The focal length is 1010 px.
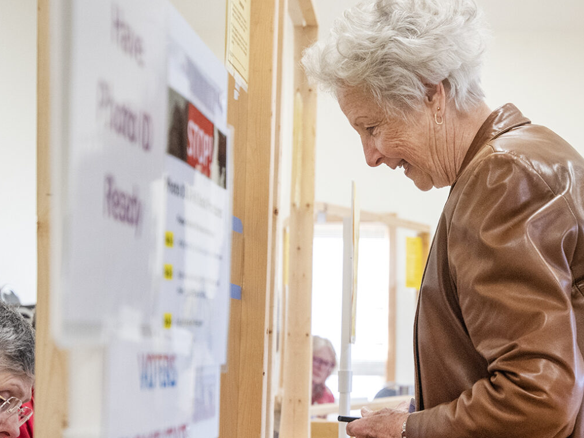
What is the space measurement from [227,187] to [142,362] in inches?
10.6

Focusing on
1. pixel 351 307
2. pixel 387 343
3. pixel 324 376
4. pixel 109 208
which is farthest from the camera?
pixel 387 343

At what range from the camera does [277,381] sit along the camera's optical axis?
11.8 ft

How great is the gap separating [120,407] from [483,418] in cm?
62

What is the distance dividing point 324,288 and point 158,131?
7934 millimetres

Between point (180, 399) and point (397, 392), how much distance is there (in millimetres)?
4632

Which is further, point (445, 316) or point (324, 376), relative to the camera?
point (324, 376)

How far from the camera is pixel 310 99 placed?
3228 mm

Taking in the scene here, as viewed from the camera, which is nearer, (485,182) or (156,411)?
(156,411)

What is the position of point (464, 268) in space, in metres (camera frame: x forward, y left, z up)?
(1.20, -0.21, -0.06)

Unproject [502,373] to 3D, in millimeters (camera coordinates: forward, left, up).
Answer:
(1138, -243, -177)

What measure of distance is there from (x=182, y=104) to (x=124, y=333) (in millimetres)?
206

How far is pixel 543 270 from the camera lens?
1.14m

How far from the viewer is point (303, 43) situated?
11.2 ft

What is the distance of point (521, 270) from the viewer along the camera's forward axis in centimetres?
115

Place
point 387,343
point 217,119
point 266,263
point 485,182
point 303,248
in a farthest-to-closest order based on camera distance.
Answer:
point 387,343, point 303,248, point 266,263, point 485,182, point 217,119

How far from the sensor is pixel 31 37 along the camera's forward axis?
7103mm

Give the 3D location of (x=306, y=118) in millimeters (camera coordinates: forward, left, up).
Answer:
(3201, -49, 310)

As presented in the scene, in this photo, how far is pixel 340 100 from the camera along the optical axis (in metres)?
1.50

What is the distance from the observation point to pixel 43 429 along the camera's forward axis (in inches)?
43.0

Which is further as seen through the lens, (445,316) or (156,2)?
(445,316)

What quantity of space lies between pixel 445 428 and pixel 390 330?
556 centimetres

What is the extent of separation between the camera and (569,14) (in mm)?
7920
